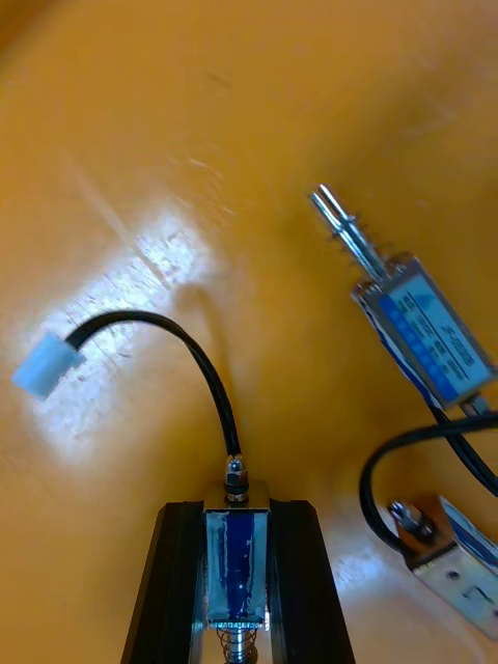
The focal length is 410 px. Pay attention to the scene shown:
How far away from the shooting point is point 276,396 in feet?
0.33

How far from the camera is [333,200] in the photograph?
0.09m

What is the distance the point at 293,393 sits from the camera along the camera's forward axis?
0.10 meters

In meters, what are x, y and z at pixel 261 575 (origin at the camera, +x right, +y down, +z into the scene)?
(0.005, 0.058, 0.092)

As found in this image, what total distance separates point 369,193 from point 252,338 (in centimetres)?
4.3

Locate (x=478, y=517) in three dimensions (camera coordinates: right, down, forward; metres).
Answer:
(0.061, 0.050, 0.102)

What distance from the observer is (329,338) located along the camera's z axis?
0.10 metres

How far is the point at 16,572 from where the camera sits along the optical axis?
0.380ft

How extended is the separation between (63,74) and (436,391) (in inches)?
4.28

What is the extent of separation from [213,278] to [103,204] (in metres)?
0.03

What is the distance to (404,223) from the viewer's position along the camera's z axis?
93 mm

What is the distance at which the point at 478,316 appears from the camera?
9.4 cm

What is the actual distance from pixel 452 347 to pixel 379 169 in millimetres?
42

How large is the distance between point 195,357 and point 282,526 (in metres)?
0.04

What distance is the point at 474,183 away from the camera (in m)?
0.09

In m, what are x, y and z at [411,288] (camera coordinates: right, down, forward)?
(0.034, -0.007, 0.080)

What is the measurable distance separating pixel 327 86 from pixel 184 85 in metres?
0.03

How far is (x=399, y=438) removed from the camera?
8.8 cm
